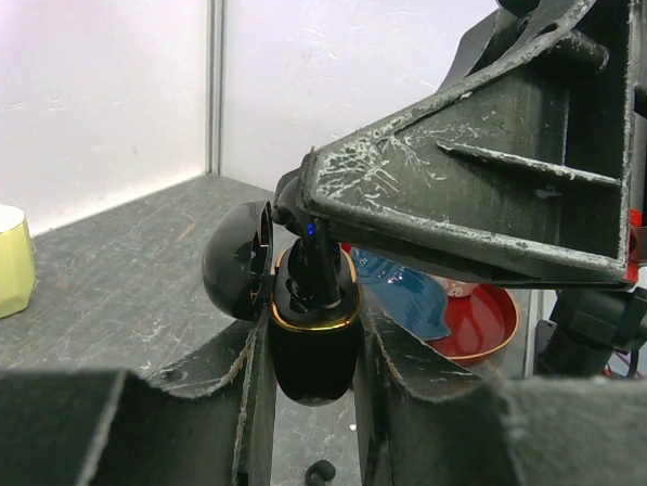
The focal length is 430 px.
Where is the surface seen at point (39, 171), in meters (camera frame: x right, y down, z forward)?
(-0.440, -0.110, 0.651)

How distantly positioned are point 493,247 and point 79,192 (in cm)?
78.1

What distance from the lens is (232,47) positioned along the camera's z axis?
2.915ft

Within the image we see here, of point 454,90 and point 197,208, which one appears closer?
point 454,90

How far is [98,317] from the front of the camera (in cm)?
50.3

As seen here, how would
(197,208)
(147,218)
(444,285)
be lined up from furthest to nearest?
(197,208) → (147,218) → (444,285)

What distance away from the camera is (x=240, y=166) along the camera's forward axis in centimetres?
98.6

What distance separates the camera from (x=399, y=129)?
0.098m

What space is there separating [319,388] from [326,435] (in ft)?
1.035

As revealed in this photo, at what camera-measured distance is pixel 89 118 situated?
0.697 meters

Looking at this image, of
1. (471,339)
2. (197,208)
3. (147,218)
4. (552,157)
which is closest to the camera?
(552,157)

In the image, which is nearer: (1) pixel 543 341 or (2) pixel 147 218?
(1) pixel 543 341

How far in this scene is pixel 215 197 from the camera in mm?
859

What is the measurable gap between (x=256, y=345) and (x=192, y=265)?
1.854 ft

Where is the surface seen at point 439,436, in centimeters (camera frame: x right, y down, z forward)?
(1.3, 2.2, 4.8)

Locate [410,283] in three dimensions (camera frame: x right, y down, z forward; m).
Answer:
(0.123, 0.058, 0.604)

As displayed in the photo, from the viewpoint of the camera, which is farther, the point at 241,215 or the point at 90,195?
the point at 90,195

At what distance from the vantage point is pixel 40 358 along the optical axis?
43.6 centimetres

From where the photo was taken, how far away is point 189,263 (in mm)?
632

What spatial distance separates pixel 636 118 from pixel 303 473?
1.176ft

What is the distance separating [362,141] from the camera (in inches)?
3.70

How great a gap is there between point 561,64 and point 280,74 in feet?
2.686

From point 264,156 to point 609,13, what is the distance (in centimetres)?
86.5
